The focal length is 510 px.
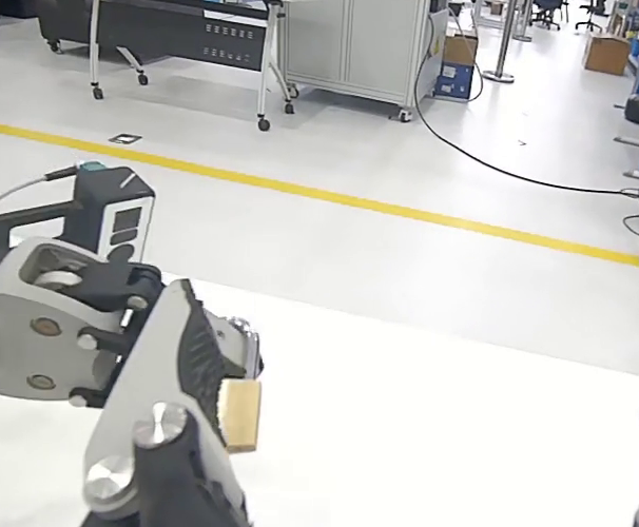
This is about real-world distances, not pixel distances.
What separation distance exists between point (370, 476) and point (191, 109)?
317.0 cm

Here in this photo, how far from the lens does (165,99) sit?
337.4 centimetres

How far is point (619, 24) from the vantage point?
6299 millimetres

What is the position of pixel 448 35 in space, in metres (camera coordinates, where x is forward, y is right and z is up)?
(3.988, 1.087, 1.923)

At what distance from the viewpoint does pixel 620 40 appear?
583.9cm

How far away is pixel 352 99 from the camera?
12.425ft

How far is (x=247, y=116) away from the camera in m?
3.251

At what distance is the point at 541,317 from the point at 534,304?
3.32 inches

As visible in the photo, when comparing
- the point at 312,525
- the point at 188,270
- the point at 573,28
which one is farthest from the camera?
the point at 573,28

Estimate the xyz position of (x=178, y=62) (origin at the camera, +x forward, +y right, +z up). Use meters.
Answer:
(4.079, -1.061, 1.574)

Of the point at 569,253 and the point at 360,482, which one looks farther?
the point at 569,253

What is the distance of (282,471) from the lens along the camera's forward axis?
441 mm

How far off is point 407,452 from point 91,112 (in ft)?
10.319

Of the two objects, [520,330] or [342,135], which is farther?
[342,135]

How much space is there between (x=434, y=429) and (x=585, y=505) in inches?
5.75

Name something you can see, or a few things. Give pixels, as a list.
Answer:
- brass padlock (241,416)

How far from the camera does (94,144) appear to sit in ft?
8.946

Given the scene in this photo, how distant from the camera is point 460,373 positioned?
1.716 ft
